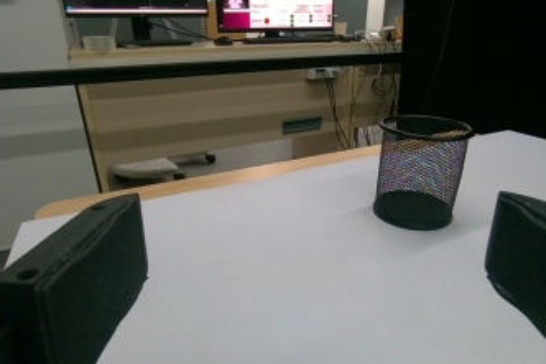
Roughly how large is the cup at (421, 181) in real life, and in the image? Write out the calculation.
Physical size: about 12.3 cm
Edge pixels: (418, 230), (427, 116)
Size in pixels = sqrt((427 - 418)^2 + (230 - 116)^2) = 114 px
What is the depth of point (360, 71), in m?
1.704
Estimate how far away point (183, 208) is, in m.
0.408
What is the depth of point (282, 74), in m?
1.542
